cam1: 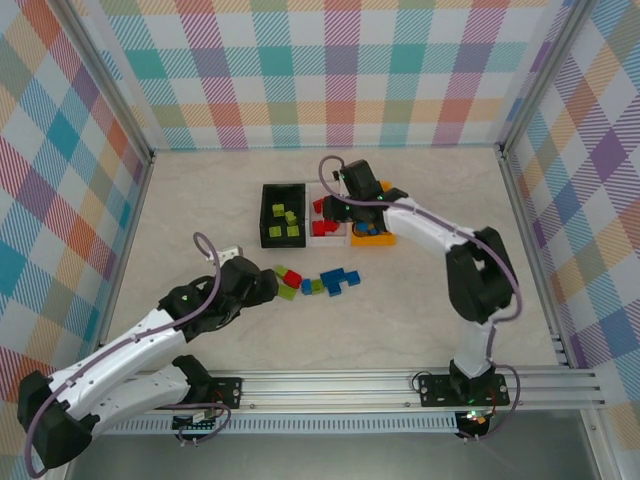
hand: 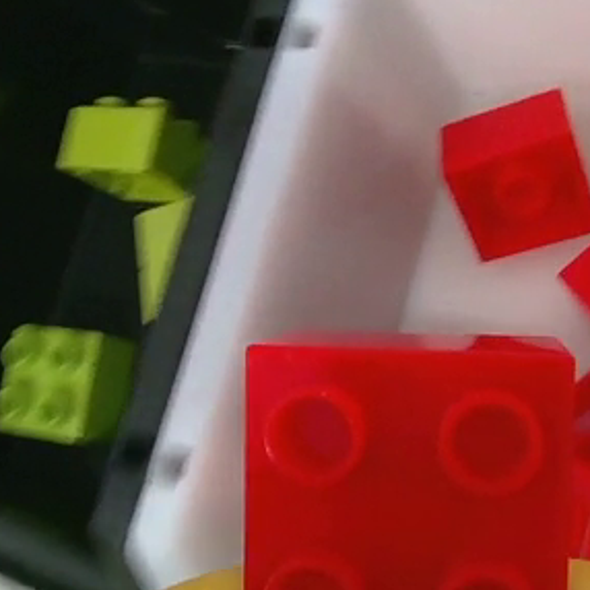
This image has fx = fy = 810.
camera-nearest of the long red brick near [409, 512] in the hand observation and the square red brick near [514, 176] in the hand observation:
The long red brick.
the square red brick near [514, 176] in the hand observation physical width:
3 cm.
